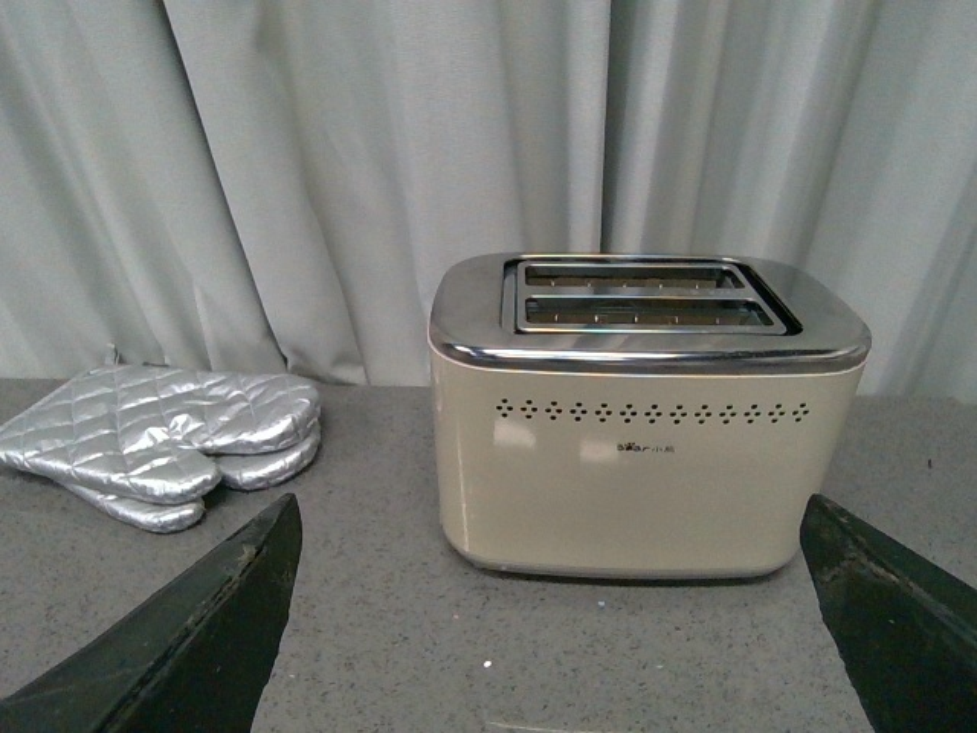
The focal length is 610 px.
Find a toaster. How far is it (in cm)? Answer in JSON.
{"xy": [649, 420], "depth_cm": 32.9}
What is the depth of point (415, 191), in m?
0.514
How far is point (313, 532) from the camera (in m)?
0.450
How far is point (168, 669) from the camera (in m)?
0.065
